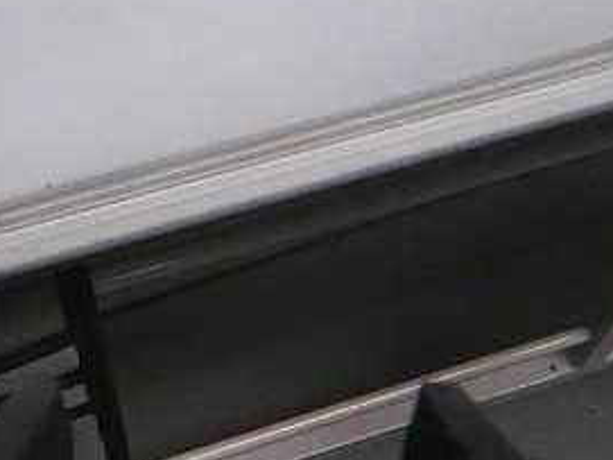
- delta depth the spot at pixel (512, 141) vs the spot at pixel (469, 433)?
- 210 mm
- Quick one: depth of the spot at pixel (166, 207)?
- 284 mm
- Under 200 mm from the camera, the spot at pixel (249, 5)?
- nope
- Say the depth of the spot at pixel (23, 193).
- 275 mm
